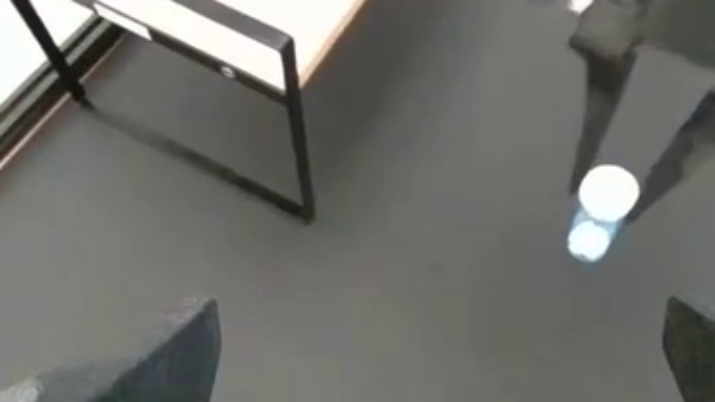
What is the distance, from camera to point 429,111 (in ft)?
1.58

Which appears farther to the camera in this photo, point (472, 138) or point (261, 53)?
point (472, 138)

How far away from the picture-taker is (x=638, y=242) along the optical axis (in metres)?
0.43

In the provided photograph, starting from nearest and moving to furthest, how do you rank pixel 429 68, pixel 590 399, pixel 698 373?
1. pixel 698 373
2. pixel 590 399
3. pixel 429 68

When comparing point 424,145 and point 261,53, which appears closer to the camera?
point 261,53

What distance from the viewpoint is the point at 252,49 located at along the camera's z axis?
0.32 m

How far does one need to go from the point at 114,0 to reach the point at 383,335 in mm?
250

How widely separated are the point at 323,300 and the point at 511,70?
0.24 metres

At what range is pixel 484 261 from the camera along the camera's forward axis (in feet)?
1.40

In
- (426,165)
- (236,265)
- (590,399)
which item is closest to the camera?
(590,399)

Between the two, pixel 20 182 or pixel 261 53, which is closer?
pixel 261 53

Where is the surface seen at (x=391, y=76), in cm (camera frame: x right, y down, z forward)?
(2.7, -9.8, 49.6)

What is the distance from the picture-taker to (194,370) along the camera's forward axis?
0.09 metres

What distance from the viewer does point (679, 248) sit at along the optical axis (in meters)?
0.43

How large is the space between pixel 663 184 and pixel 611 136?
33 mm

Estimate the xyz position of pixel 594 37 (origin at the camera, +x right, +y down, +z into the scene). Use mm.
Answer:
(100, -69, 260)

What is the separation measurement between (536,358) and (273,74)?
0.24 metres

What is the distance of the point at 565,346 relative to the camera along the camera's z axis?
40.0 centimetres

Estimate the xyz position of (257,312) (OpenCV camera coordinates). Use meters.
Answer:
(-0.065, 0.073, 0.411)

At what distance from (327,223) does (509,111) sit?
167 millimetres

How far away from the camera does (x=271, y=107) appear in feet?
1.58

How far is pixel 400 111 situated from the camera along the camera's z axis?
0.48m

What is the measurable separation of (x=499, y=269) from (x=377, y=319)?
9.0 cm
